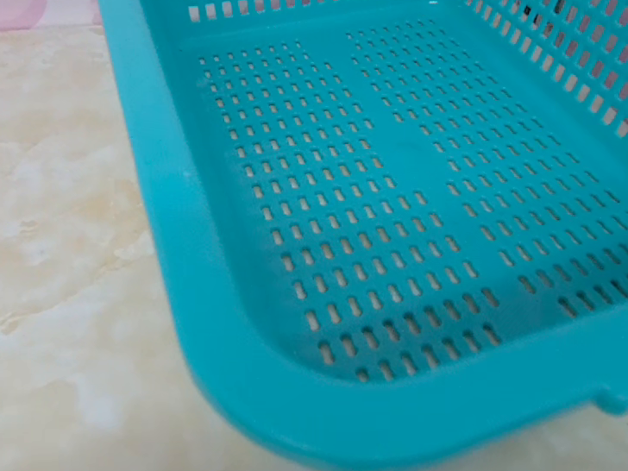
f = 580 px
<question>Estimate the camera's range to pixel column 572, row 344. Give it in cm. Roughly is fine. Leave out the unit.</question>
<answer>10</answer>
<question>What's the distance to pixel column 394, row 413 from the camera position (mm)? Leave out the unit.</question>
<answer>91</answer>
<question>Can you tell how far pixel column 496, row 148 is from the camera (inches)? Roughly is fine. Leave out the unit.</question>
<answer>12</answer>
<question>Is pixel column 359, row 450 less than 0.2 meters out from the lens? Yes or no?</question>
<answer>yes</answer>
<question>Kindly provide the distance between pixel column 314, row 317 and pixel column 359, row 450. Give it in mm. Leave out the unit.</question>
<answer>145</answer>
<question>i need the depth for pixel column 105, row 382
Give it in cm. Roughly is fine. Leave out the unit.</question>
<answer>21</answer>
